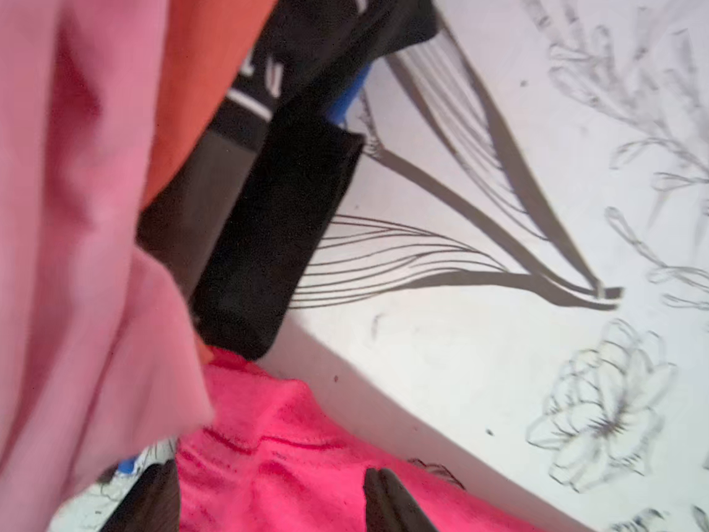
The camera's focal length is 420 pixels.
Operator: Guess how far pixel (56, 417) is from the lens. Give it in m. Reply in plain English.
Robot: The depth of pixel (56, 417) is 0.058 metres.
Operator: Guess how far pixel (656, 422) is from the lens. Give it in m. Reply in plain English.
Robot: The depth of pixel (656, 422) is 0.191 metres.
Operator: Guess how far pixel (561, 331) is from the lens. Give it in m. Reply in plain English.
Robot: The depth of pixel (561, 331) is 0.175 metres.
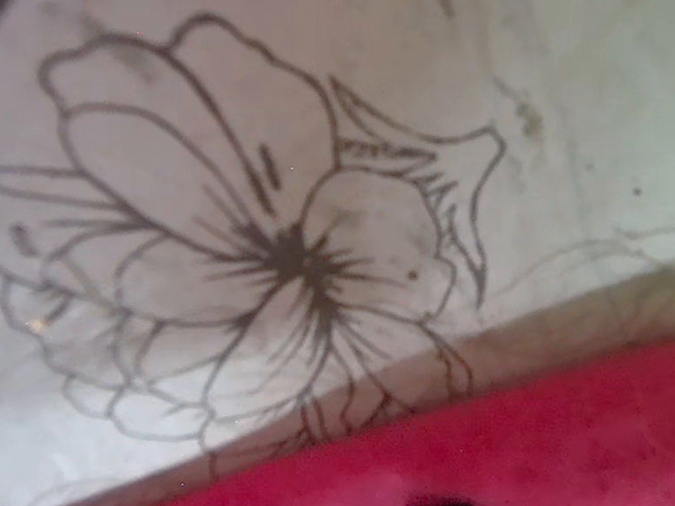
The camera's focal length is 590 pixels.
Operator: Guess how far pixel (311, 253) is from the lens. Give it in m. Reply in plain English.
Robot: The depth of pixel (311, 253) is 0.068 metres.
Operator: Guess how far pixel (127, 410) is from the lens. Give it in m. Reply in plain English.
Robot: The depth of pixel (127, 410) is 0.080 metres.
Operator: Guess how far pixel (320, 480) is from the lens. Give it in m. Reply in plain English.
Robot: The depth of pixel (320, 480) is 0.086 metres.
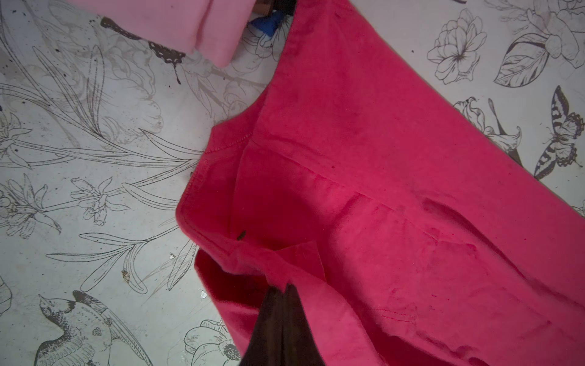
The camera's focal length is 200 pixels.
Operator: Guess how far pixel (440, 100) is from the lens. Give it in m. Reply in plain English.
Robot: The depth of pixel (440, 100) is 0.197 metres.
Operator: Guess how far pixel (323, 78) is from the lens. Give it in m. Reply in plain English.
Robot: The depth of pixel (323, 78) is 0.171 metres.
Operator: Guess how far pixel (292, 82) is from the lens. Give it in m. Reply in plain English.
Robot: The depth of pixel (292, 82) is 0.167 metres.
